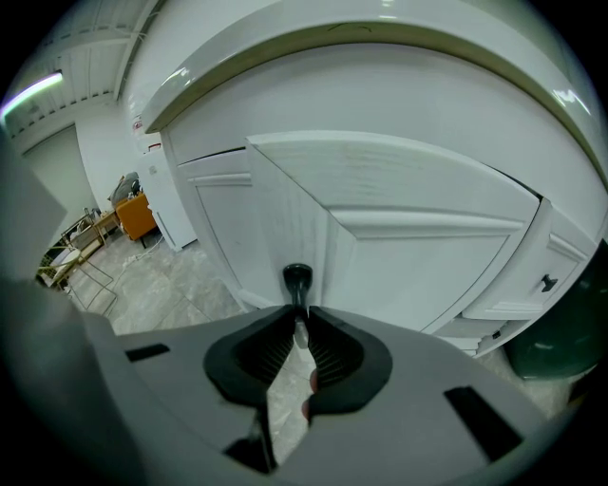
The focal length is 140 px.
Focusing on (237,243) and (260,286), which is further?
(260,286)

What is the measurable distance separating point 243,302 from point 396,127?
0.66 m

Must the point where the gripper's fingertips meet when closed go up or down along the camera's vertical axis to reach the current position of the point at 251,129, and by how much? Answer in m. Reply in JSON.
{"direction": "up", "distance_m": 0.183}

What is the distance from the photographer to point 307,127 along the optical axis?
0.12 metres

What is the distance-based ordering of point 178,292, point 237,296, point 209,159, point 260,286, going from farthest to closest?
point 178,292 → point 237,296 → point 260,286 → point 209,159

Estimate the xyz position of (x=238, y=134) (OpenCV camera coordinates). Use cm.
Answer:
(-8.1, -13.3, 14.8)

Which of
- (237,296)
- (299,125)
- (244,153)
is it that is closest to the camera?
(299,125)

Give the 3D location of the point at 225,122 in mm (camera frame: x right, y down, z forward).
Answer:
(-101, -152, 142)

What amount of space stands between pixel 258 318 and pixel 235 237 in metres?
0.24

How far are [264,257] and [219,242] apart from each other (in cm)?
14.0

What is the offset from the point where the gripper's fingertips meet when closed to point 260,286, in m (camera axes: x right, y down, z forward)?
(-0.110, 0.076, 0.268)

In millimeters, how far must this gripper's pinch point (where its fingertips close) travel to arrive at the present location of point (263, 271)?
230

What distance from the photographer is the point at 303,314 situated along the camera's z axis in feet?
0.33

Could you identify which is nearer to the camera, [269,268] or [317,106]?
[317,106]

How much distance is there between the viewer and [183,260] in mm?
948

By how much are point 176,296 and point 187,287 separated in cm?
9.5

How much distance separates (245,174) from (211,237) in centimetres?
22.9

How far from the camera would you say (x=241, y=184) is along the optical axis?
7.76 inches

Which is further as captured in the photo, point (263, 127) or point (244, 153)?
point (244, 153)

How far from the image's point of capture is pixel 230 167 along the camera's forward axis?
18.5cm

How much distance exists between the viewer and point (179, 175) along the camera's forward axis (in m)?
0.24

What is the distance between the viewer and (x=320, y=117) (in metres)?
0.11

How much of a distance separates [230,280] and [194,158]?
375mm

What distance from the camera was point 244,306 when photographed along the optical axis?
55.4cm

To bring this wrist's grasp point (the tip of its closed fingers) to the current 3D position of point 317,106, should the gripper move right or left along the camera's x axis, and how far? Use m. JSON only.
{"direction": "right", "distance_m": 0.020}

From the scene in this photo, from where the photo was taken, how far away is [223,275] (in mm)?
439

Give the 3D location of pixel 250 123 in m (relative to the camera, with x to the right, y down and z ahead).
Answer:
(-0.062, -0.135, 0.135)
